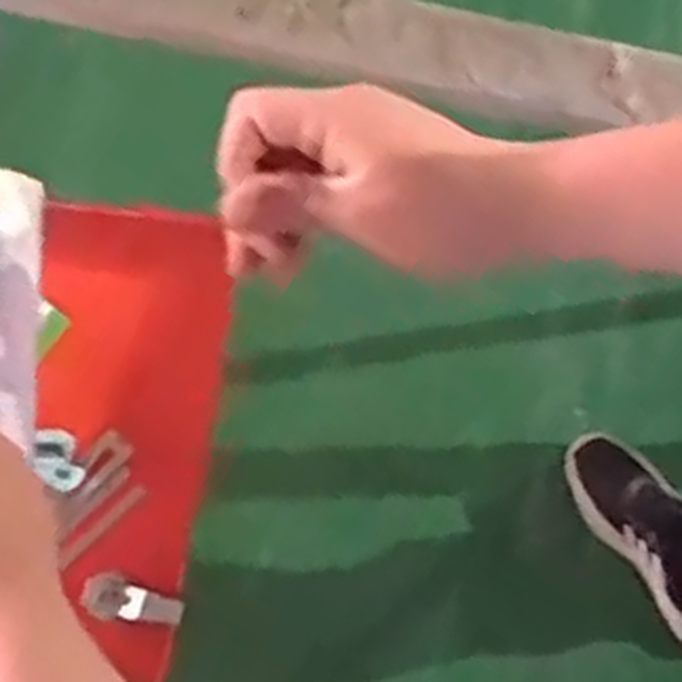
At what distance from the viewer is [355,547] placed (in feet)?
5.120

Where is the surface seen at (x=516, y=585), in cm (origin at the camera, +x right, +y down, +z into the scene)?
(22.2, 30.4, 155.4)

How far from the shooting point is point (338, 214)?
0.469 m

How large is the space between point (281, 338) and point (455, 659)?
0.453 m

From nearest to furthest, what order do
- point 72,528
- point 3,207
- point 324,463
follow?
1. point 3,207
2. point 72,528
3. point 324,463

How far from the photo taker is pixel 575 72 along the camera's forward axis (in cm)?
75.5

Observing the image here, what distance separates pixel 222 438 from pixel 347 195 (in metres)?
1.084

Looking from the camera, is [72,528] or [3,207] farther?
[72,528]

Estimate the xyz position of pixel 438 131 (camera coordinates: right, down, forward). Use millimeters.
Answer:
(40, -86, 491)

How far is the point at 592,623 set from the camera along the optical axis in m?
1.533

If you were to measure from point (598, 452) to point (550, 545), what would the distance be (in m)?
0.131

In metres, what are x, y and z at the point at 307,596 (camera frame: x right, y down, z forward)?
(-0.039, 0.313, 1.555)

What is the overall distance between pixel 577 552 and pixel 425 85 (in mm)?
915

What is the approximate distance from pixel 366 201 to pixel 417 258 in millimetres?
36

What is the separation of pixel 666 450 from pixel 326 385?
1.461 ft

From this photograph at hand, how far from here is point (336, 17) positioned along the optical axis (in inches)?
30.04

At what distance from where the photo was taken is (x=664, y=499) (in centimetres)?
148.6

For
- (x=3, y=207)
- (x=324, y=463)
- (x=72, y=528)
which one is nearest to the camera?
(x=3, y=207)

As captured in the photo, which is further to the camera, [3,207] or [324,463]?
[324,463]

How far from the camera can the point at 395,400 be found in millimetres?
1560

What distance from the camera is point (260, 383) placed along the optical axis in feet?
5.008

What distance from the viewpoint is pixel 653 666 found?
1516 millimetres
